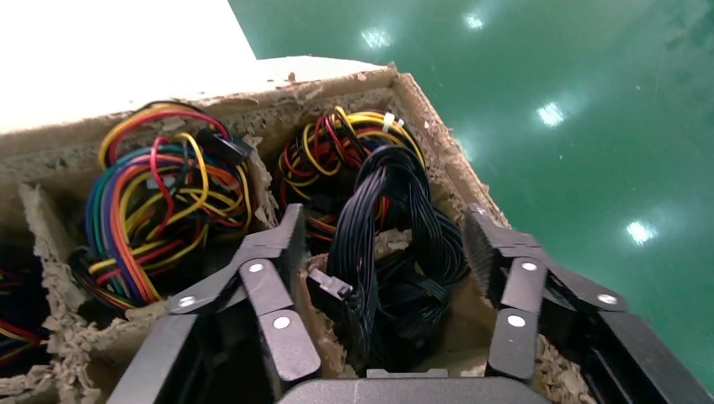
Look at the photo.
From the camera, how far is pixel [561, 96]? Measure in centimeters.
Approximately 189 centimeters.
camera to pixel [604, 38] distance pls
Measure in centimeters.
Approximately 224 centimeters.
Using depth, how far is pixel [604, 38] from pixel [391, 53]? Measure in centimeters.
Approximately 155 centimeters.
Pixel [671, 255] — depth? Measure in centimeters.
Approximately 169 centimeters.
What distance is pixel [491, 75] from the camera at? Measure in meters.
Approximately 1.78 meters.
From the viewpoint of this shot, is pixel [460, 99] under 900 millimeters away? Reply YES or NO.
NO.
